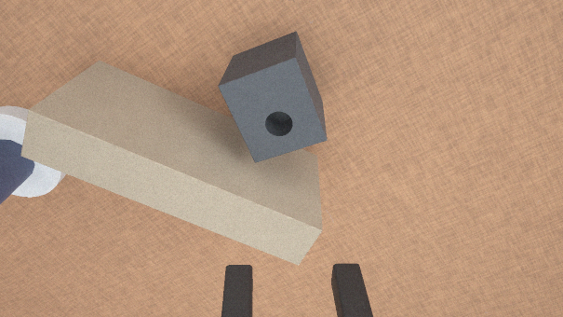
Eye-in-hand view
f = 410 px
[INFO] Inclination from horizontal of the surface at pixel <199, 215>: 0 deg
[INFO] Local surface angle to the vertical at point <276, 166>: 0 deg
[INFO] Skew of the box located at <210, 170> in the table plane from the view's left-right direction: 25 deg
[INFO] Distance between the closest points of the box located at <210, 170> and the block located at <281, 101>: 0.3 in
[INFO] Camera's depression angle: 59 deg
